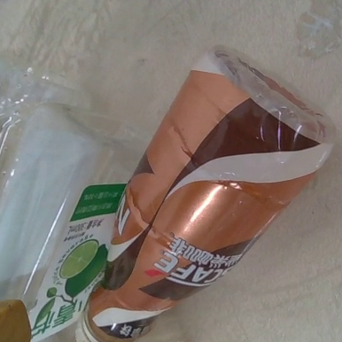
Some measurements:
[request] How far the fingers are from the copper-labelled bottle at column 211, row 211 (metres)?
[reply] roughly 0.036 metres
